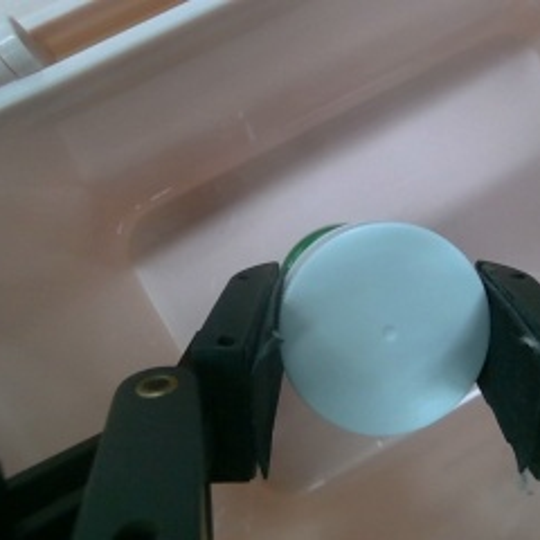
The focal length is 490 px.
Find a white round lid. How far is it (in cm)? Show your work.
Position in the image: (385, 309)
Edges: (384, 223), (384, 435)
Size in the image = 435 - 223 = 212 px
Actual size ≈ 4.0 cm
Depth = focal length · actual size / size in the image = 490 · 4.0 / 212 = 9.2 cm
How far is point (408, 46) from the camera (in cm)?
21.1
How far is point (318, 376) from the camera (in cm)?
9.1
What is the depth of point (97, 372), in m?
0.133
